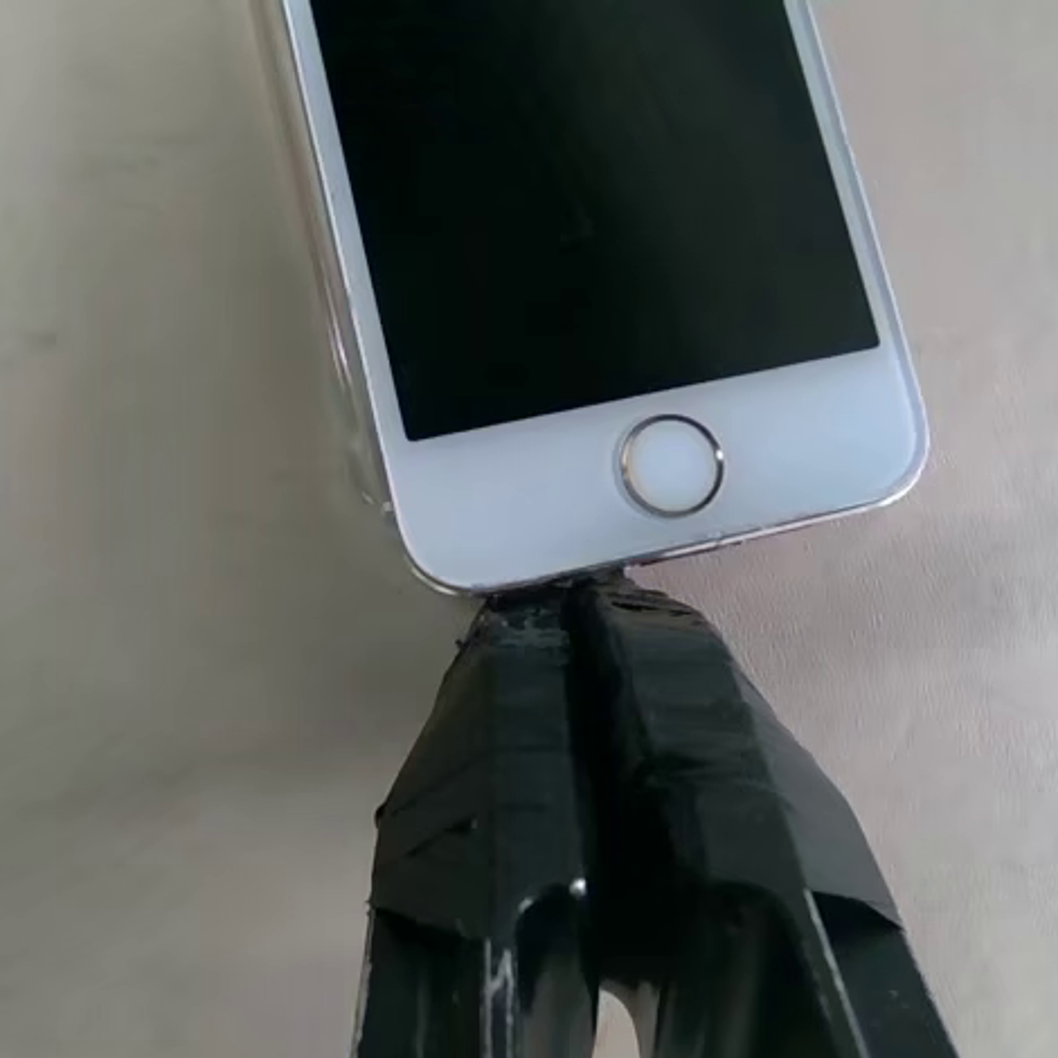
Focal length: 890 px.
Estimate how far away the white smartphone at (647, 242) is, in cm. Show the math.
Physical span ≈ 5.9 cm
Endpoints: (329, 306), (863, 199)
Apparent span = sqrt((863 - 329)^2 + (306 - 199)^2) = 545 px
Depth = focal length * physical span / apparent span = 890 * 5.9 / 545 = 9.6 cm
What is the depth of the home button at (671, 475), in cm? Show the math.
Physical span ≈ 1.0 cm
Endpoints: (671, 417), (671, 516)
Apparent span = 516 - 417 = 99 px
Depth = focal length * physical span / apparent span = 890 * 1.0 / 99 = 9.0 cm
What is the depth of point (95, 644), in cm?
9.8
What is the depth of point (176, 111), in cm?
10.4
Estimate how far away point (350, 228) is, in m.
0.09
